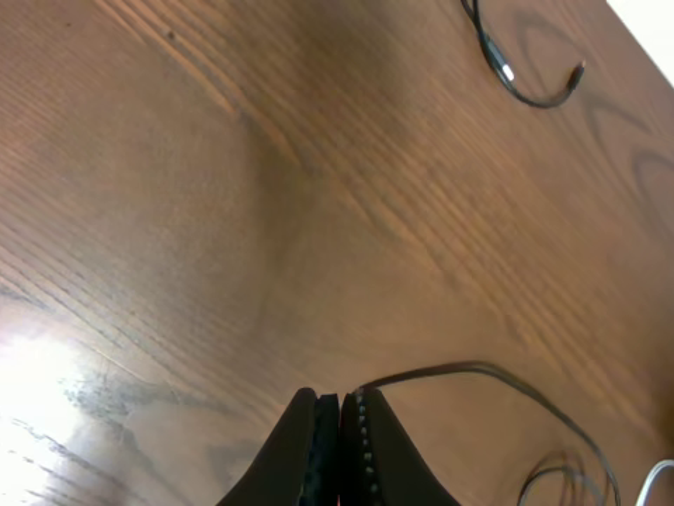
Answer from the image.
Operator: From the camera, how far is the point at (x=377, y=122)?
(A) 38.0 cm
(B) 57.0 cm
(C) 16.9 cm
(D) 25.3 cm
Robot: A
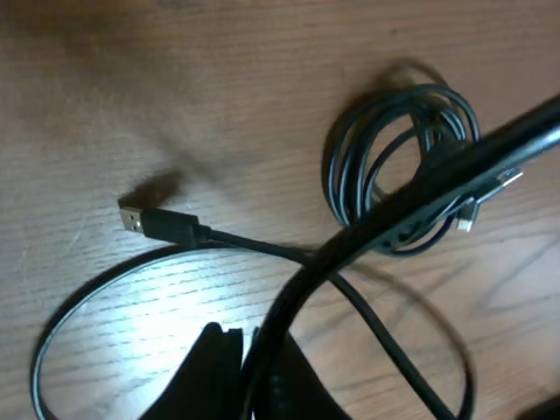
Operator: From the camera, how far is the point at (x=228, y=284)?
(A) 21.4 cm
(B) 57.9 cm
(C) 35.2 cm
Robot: A
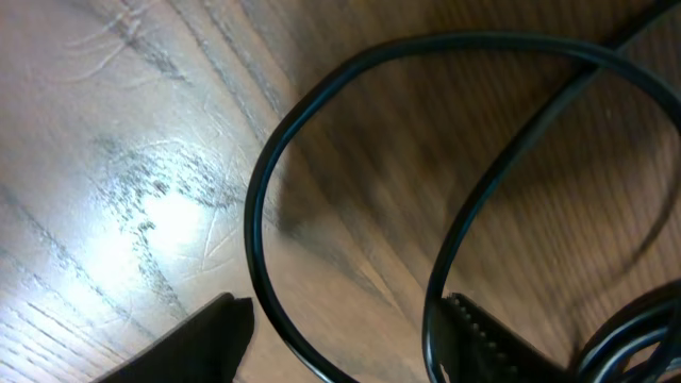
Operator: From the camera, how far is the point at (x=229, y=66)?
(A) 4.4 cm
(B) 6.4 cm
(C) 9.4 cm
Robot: C
